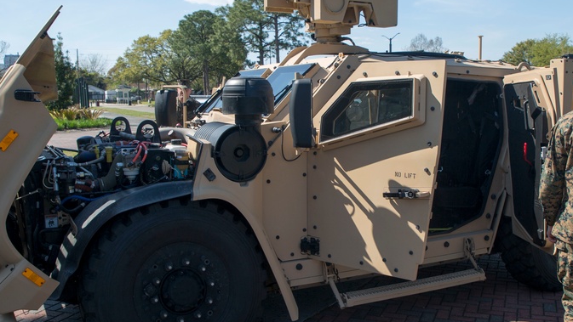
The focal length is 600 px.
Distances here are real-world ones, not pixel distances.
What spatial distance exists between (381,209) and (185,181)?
1349 mm

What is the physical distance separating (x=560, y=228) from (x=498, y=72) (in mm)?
1827

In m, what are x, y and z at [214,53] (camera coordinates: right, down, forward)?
(-4.73, -7.12, 40.23)

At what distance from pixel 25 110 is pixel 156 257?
115 centimetres

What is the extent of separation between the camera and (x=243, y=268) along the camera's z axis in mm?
4048

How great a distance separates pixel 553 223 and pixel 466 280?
131cm

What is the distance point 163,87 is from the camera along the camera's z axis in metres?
6.65

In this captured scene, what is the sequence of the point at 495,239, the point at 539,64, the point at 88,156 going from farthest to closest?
the point at 539,64
the point at 495,239
the point at 88,156

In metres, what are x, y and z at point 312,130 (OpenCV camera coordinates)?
(0.16, -0.20, 3.85)

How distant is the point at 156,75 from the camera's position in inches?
2505

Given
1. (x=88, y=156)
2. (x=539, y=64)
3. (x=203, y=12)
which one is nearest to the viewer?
(x=88, y=156)

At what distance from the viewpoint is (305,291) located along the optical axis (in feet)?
18.2

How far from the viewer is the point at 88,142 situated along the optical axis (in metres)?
5.13

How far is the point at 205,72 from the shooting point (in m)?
45.4

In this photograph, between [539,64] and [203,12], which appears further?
[203,12]

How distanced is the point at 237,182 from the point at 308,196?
24.9 inches

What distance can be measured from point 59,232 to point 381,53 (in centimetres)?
304

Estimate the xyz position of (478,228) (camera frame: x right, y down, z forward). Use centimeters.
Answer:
(165, 59, 510)

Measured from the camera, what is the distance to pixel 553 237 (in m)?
3.57

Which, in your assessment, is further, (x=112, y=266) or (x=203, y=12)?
(x=203, y=12)

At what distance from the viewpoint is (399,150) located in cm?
412

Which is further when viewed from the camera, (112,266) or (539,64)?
(539,64)

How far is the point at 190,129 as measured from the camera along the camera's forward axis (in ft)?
18.3
